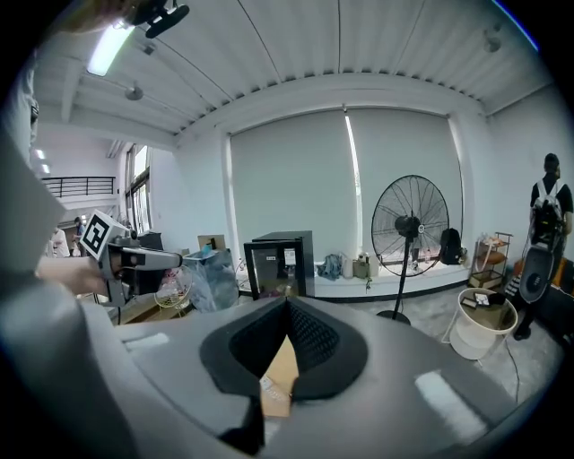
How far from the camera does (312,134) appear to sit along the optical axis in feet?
5.015

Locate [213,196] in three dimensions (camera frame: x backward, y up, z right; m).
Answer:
(-1.818, 0.481, -1.054)

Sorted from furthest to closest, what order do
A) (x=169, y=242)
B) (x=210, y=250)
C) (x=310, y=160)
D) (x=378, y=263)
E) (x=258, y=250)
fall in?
1. (x=169, y=242)
2. (x=210, y=250)
3. (x=310, y=160)
4. (x=378, y=263)
5. (x=258, y=250)

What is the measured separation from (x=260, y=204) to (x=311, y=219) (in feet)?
2.394

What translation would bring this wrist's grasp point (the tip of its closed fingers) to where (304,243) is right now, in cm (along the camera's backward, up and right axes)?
(-77.1, -3.7, 12.8)

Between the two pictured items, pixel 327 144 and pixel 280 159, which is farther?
pixel 280 159

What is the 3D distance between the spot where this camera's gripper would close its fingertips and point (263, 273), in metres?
0.849

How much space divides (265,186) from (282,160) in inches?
17.10

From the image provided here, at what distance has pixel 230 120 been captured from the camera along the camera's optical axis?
1.582 meters

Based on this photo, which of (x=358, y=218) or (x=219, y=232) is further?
(x=219, y=232)

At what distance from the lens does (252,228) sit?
6.371ft

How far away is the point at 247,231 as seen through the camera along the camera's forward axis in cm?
196.8

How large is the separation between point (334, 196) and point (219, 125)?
2004mm

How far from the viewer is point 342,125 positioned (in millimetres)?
1418

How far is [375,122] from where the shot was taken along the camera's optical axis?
51.00 inches

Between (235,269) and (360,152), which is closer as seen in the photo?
(360,152)

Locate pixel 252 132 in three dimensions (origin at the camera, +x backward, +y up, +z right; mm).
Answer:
(-1708, 1430, -491)

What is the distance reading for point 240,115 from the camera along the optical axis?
151.6 centimetres

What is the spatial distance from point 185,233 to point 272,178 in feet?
5.910

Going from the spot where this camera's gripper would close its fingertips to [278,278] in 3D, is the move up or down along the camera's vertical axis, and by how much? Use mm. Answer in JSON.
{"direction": "down", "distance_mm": 277}

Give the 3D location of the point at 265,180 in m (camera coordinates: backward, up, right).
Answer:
(-1.781, 0.671, -0.287)

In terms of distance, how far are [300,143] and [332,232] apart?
4.048 ft

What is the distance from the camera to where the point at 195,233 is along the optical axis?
6.622ft

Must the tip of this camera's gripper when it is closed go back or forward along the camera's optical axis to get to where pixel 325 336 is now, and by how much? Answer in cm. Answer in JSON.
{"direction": "back", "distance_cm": 4.4}

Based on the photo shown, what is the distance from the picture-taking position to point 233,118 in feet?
5.123

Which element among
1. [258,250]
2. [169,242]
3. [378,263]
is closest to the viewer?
[258,250]

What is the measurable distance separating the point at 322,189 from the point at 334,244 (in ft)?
2.368
